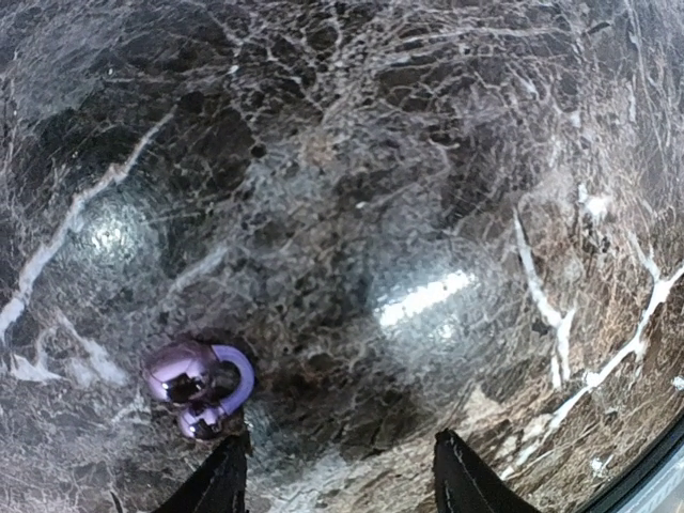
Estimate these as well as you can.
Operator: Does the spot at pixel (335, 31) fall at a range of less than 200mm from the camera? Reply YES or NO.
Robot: YES.
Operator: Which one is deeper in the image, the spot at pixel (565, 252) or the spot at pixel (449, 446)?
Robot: The spot at pixel (565, 252).
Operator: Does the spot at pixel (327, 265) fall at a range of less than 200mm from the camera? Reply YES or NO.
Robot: YES.
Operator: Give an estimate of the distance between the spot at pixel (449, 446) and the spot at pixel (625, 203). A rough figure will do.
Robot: 108mm.
